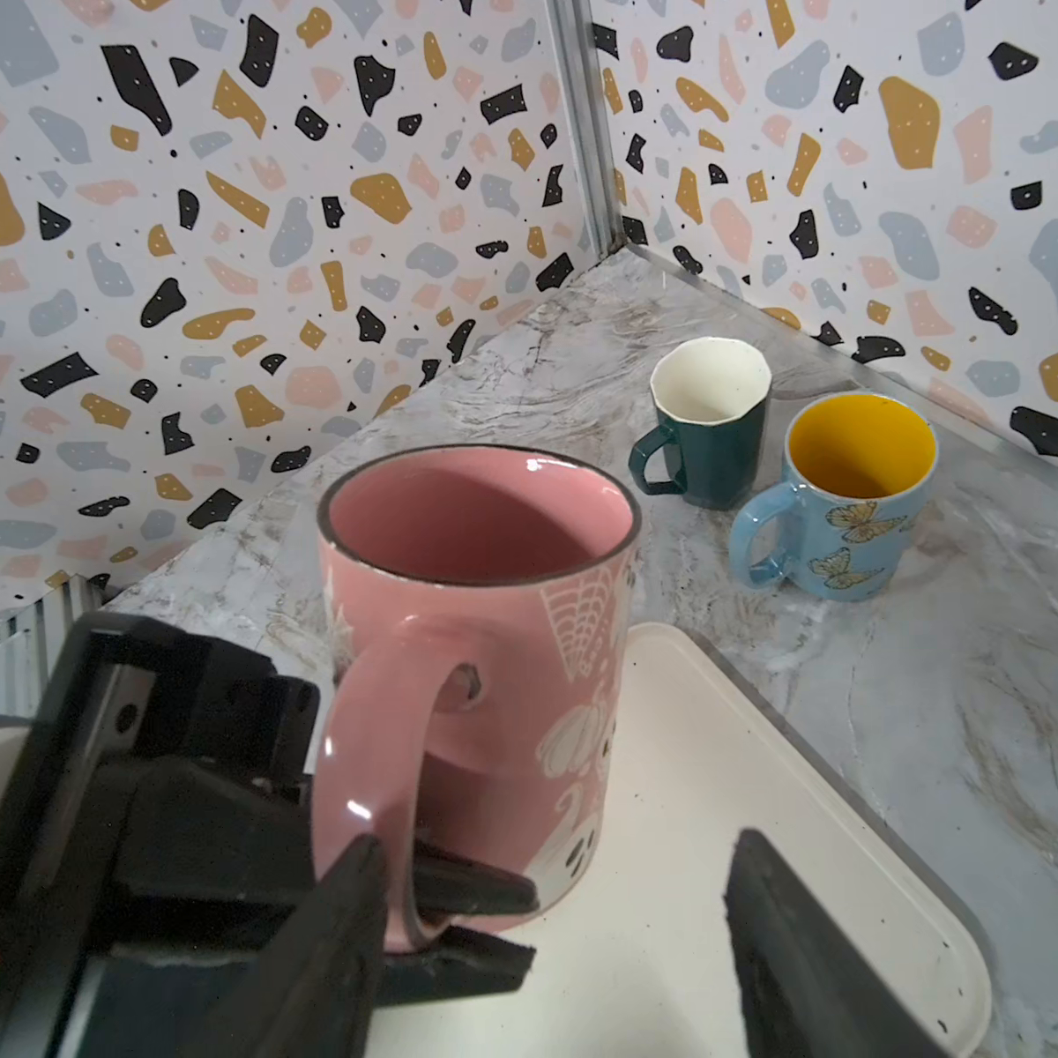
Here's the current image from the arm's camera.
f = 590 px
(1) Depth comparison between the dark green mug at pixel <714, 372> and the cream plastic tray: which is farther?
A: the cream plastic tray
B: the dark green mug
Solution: B: the dark green mug
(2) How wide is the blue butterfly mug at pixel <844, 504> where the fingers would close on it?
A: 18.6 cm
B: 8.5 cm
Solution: B: 8.5 cm
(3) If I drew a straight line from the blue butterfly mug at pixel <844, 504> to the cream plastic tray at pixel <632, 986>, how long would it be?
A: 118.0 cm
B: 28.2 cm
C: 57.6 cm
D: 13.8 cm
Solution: B: 28.2 cm
